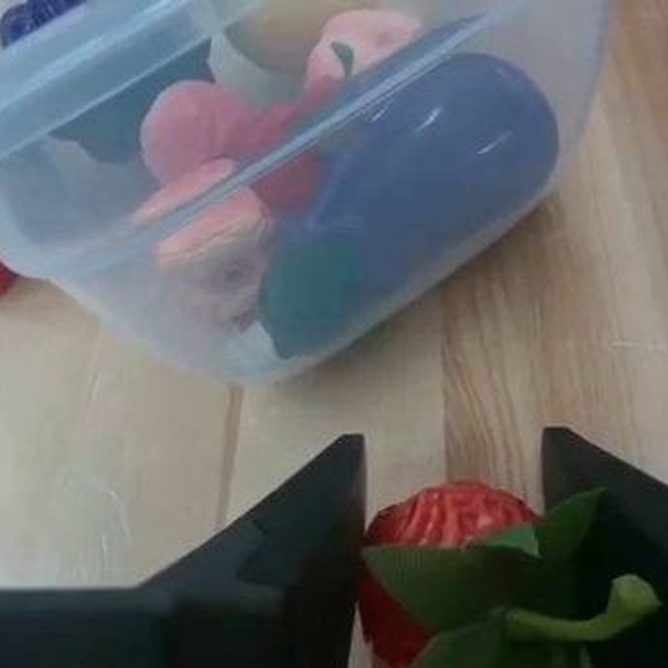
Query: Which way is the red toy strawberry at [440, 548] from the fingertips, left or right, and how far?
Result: 0.5cm to the left
